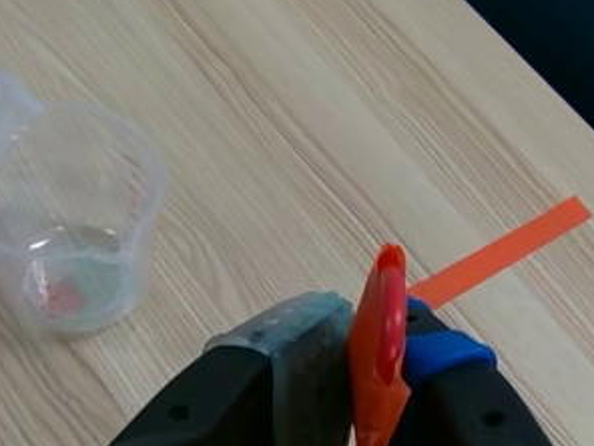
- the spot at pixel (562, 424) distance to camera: 43.3 cm
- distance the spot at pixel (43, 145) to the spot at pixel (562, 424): 32.1 cm
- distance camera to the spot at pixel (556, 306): 48.2 cm
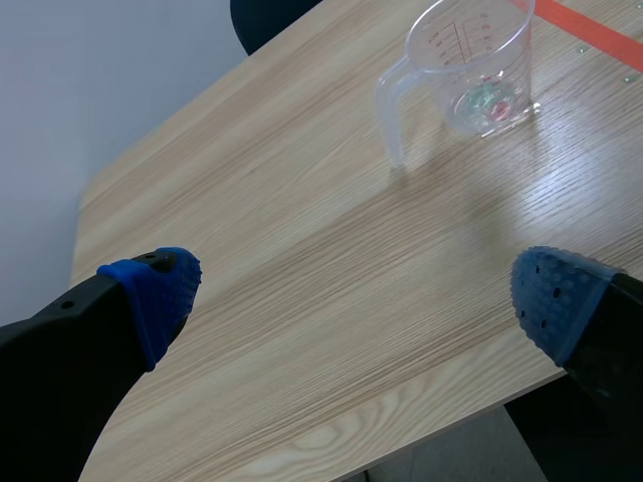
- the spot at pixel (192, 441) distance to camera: 33.3 cm
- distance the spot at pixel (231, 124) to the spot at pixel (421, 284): 37.6 cm
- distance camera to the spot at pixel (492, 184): 31.5 cm
